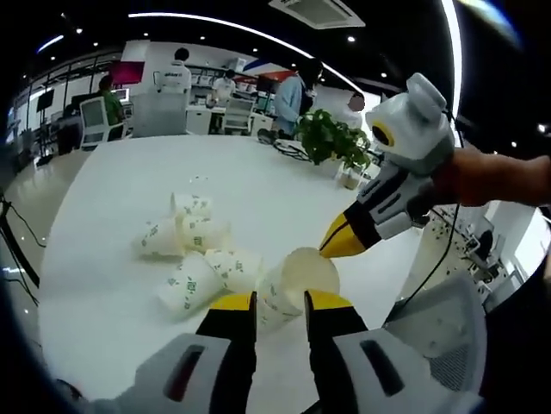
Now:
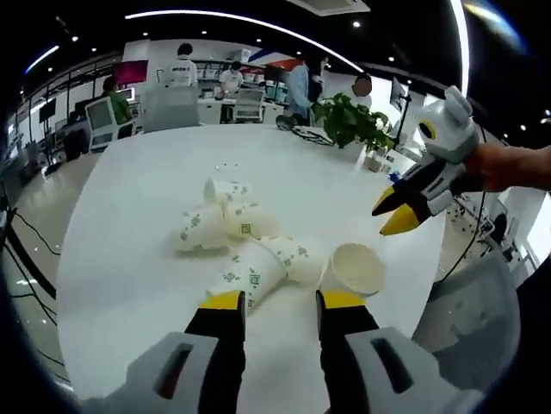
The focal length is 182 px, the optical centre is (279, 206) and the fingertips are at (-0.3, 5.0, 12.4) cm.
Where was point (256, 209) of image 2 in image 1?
[209, 223]
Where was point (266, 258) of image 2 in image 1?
[204, 269]
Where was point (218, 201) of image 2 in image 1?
[176, 214]
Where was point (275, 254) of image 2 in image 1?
[214, 266]
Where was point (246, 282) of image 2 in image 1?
[184, 288]
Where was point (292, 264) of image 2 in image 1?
[228, 277]
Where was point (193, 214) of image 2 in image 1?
[154, 224]
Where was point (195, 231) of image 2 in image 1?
[153, 239]
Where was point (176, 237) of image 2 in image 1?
[138, 243]
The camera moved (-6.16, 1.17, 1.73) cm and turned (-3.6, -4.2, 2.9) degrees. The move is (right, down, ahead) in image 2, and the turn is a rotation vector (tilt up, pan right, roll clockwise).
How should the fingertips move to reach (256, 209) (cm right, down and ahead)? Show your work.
Same point in image 1: (209, 223)
Lens distortion: too large to triangulate
Estimated depth ≈ 28.3 cm
Right of the camera = (x − centre x) × depth / focal length = (256 − 279) × 28.3 / 182 = -3.6 cm
Down from the camera = (y − centre y) × depth / focal length = (209 − 206) × 28.3 / 182 = 0.5 cm
From the fingertips = (right, down, depth) − fingertips = (-3.6, 0.5, 28.3) − (-0.3, 5.0, 12.4) = (-3.3, -4.5, 15.9) cm
Between the fingers? no
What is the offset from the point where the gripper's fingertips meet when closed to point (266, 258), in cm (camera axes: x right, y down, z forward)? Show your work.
Same point in image 1: (204, 269)
Lens distortion: too large to triangulate
Estimated depth ≈ 20.3 cm
Right of the camera = (x − centre x) × depth / focal length = (266 − 279) × 20.3 / 182 = -1.5 cm
Down from the camera = (y − centre y) × depth / focal length = (258 − 206) × 20.3 / 182 = 5.8 cm
From the fingertips = (right, down, depth) − fingertips = (-1.5, 5.8, 20.3) − (-0.3, 5.0, 12.4) = (-1.2, 0.8, 7.9) cm
Between the fingers? no
